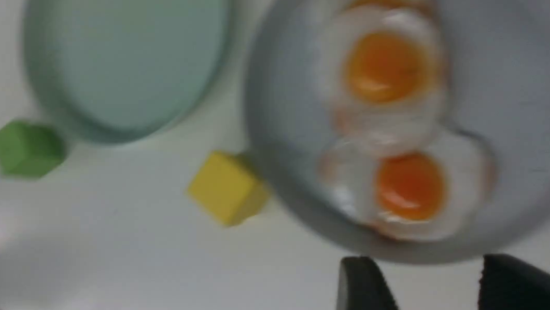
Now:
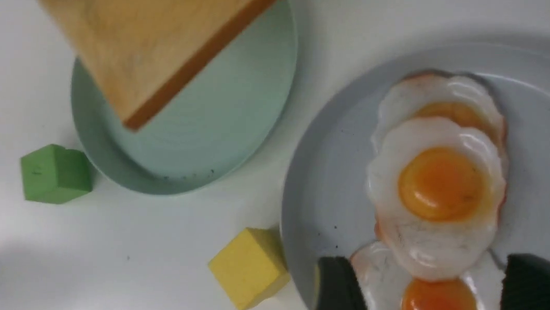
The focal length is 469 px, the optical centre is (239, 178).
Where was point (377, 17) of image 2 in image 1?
out of view
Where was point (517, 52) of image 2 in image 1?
out of view
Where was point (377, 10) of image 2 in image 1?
out of view
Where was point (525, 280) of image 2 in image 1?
on the gripper
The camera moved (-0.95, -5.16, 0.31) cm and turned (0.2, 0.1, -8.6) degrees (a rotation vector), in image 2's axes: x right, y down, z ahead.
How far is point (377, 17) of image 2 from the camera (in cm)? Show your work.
Match in image 1: out of view, so can't triangulate
Depth ≈ 30.1 cm
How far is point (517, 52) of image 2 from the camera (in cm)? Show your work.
Match in image 1: out of view, so can't triangulate
Depth ≈ 24.9 cm
